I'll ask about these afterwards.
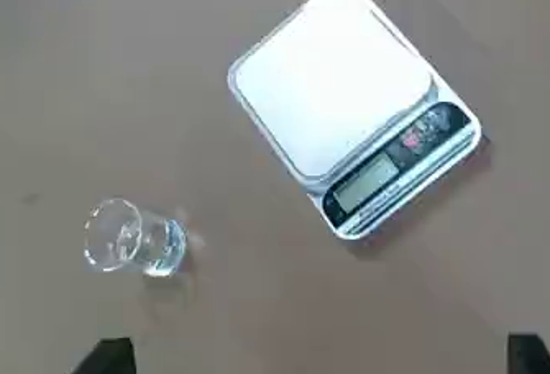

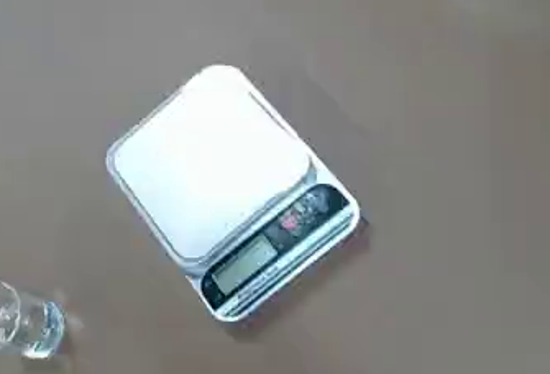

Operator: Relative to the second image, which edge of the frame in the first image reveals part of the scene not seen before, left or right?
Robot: left
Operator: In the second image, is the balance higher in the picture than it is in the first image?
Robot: no
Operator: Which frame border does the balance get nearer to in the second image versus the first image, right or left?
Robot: left
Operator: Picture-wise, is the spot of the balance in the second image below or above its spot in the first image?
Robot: below
